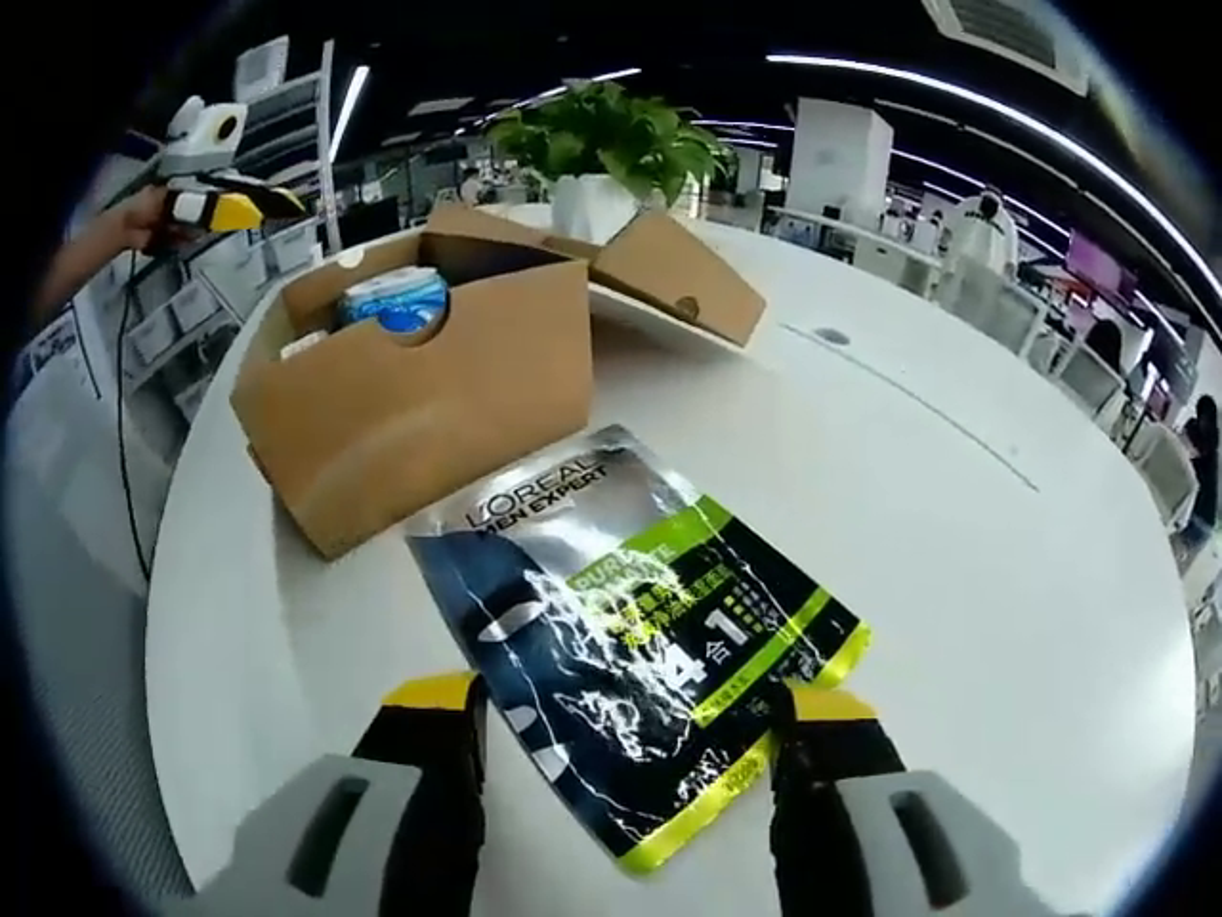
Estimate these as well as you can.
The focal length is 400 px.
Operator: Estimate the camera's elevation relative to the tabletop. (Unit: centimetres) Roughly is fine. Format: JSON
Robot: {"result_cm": 13}
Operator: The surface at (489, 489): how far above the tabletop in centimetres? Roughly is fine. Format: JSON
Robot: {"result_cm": 0}
